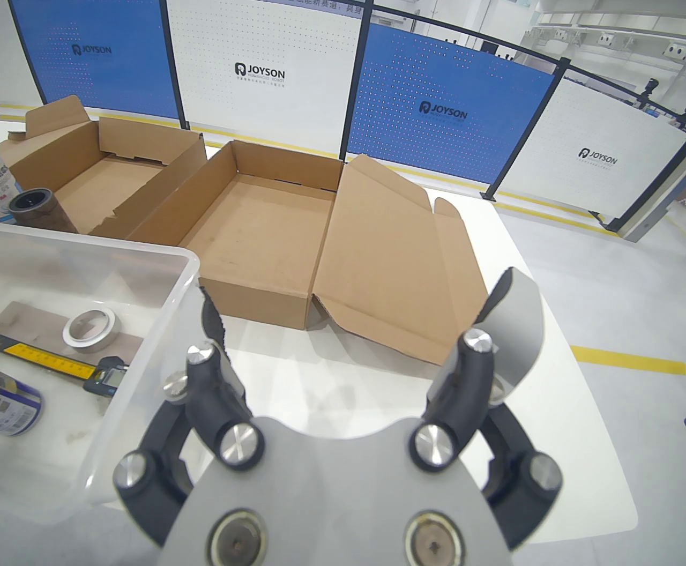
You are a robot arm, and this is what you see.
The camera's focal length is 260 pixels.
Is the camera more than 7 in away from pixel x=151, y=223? Yes
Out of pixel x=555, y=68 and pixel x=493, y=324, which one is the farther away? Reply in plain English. Comparing how far pixel x=555, y=68 and pixel x=493, y=324 are from the camera, the farther is pixel x=555, y=68.
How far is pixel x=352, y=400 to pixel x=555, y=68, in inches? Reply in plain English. The 3D distance between pixel x=352, y=400 and pixel x=555, y=68 comes to 104.2 in.
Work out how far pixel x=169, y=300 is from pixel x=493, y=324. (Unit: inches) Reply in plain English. Pixel x=169, y=300 and pixel x=493, y=324 are 8.4 in apart.
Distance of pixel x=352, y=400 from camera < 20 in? Yes
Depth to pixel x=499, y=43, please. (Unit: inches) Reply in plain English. The photo places pixel x=499, y=43 at a depth of 68.9 in.
